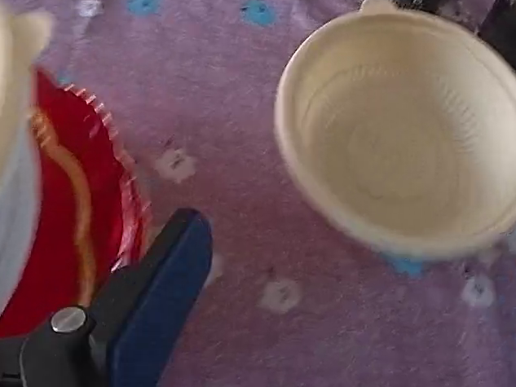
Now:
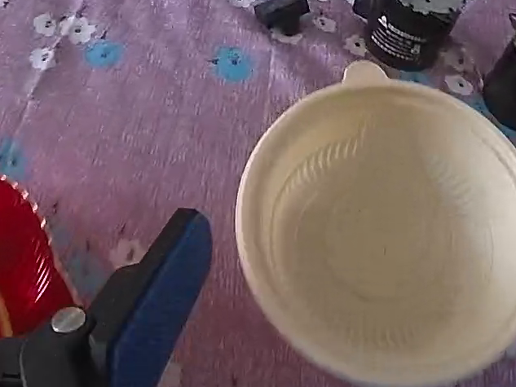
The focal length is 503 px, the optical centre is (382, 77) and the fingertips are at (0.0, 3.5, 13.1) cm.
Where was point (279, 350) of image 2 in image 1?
[309, 242]
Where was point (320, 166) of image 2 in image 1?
[342, 85]
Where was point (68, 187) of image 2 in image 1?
[119, 109]
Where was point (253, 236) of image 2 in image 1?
[291, 129]
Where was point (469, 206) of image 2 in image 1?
[471, 118]
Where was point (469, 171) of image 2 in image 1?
[470, 88]
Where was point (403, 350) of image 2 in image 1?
[421, 235]
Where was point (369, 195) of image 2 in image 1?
[384, 111]
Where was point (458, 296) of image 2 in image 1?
[466, 193]
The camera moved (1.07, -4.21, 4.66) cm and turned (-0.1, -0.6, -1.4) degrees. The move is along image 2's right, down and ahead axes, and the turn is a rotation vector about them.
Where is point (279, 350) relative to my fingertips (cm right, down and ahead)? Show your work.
In image 1: (309, 242)
Lens distortion: too large to triangulate
Depth by eye ≈ 20.4 cm
Right of the camera ≈ -4.8 cm
Down from the camera ≈ 12.7 cm
From the fingertips = (right, down, depth) - fingertips = (-4.8, 12.7, 20.4) - (0.0, 3.5, 13.1) = (-4.8, 9.2, 7.3) cm
If I closed now, would that point be between the fingertips? no
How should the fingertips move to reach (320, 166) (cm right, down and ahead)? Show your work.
In image 1: (342, 85)
Lens distortion: small
Corrected for the turn = (342, 85) rotated by (0.1, 0.6, 1.4) degrees = (347, 83)
Disparity in y = 83 - 166 = -83 px
Pixels from centre = 83 - 77 = 6 px
Depth = (focal length · move down - pixels from centre · move ahead) / disparity = (503 · (-4.21) - 6 · 4.66) / (-83) = (-2117.63 - 27.96) / (-83) = -2145.59 / (-83) = 25.9 cm
Right of the camera = (x - centre x) · depth / focal length = (320 - 382) · 25.9 / 503 = -3.2 cm
Down from the camera = (y - centre y) · depth / focal length = (166 - 77) · 25.9 / 503 = 4.6 cm
From the fingertips = (right, down, depth) - fingertips = (-3.2, 4.6, 25.9) - (0.0, 3.5, 13.1) = (-3.2, 1.1, 12.8) cm
If I closed now, would that point be between the fingertips? no
